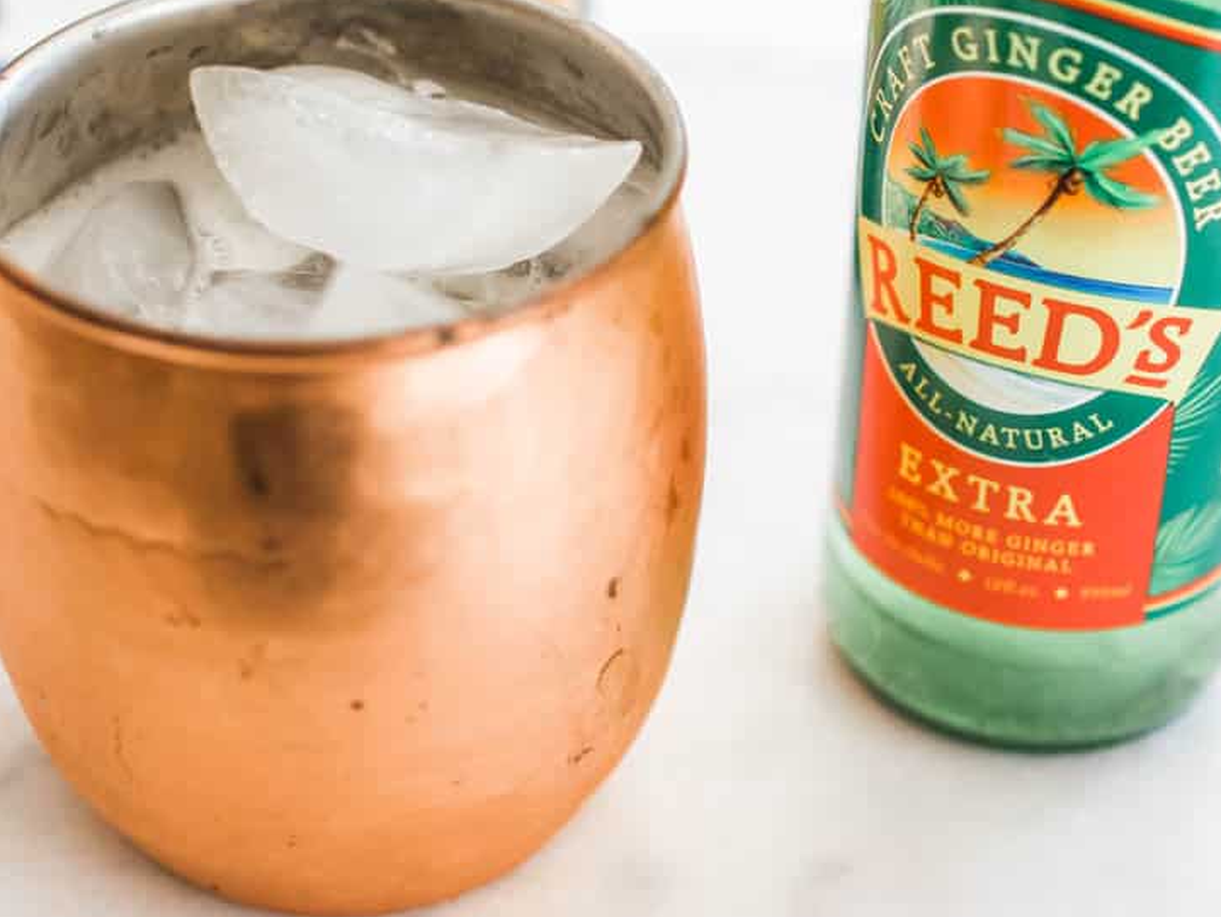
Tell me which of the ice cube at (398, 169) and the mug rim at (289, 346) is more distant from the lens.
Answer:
the ice cube
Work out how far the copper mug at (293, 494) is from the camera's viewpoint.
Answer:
34.4 cm
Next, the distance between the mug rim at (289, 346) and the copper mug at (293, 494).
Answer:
1.7 cm
